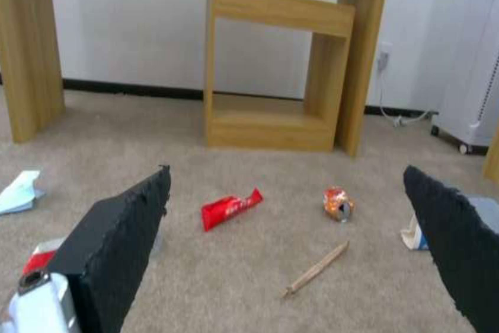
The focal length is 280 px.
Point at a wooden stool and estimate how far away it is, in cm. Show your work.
Pixel: (252, 121)
Edge pixels: (206, 63), (345, 70)
Apparent size = sqrt((345 - 206)^2 + (70 - 63)^2) = 139 px
True size: about 58.6 cm
Depth = focal length * true size / apparent size = 280 * 58.6 / 139 = 118.0 cm
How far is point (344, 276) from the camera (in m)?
0.699
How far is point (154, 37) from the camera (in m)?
1.576
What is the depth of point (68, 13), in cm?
145.3
